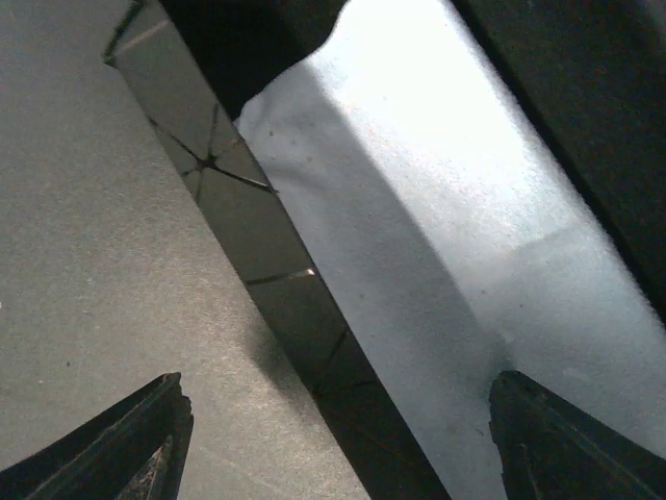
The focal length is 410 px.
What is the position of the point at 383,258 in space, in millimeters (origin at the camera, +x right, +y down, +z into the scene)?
(14, 2, 104)

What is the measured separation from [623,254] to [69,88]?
0.511ft

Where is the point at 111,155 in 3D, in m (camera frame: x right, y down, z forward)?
(-0.064, -0.028, 0.120)

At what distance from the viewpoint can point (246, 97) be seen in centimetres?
10.8

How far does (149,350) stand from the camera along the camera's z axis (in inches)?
4.86

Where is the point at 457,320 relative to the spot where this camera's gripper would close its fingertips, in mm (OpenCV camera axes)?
(29, -16, 6)

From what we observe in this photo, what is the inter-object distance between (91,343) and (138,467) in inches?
2.71

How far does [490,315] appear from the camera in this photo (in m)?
0.10

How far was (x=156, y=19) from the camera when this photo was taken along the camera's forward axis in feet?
0.27

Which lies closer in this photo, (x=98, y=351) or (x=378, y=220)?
(x=378, y=220)

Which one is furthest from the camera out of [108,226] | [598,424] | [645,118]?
[108,226]

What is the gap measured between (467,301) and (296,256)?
4.8cm

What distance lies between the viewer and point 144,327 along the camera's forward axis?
12.3cm

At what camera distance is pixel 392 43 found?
9.8cm

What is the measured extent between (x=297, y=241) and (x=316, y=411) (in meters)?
0.06

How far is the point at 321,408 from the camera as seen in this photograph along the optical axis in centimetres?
8.1

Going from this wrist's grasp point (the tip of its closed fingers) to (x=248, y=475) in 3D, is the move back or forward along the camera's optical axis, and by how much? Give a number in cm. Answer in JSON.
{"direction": "forward", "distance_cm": 2.5}

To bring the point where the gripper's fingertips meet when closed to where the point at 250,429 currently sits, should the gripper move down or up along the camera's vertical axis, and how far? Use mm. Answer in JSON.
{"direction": "down", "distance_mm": 19}

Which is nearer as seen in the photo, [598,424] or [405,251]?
[598,424]

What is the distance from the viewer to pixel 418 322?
104 mm

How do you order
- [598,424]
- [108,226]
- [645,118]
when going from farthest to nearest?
1. [108,226]
2. [645,118]
3. [598,424]

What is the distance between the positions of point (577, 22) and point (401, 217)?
0.188ft

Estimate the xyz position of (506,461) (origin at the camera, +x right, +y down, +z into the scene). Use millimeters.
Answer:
(38, 45, 85)

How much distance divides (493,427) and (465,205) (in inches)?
2.05

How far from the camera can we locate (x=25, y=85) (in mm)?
124

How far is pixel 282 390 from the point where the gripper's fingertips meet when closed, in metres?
0.03
